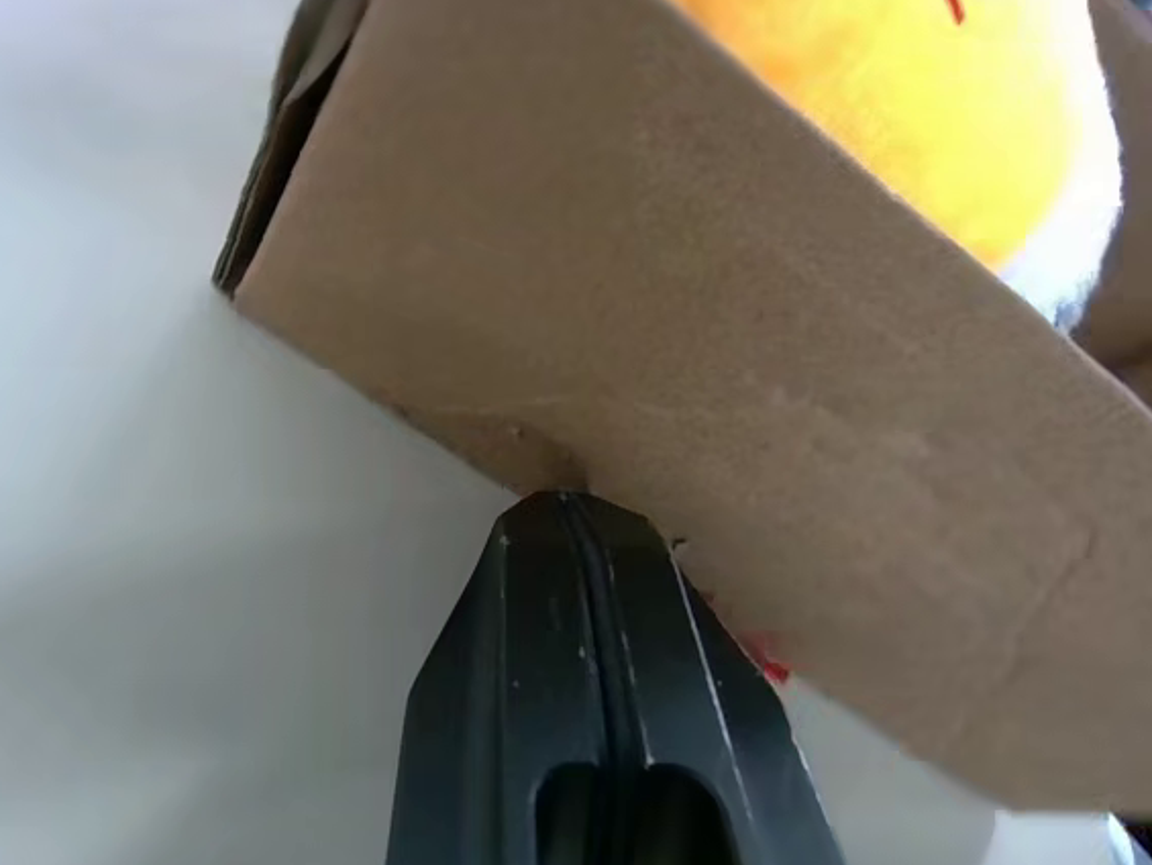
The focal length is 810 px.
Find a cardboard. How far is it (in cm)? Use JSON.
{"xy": [555, 231], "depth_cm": 6.5}
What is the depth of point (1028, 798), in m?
0.136
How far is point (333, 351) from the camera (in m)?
0.090
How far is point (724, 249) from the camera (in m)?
0.064
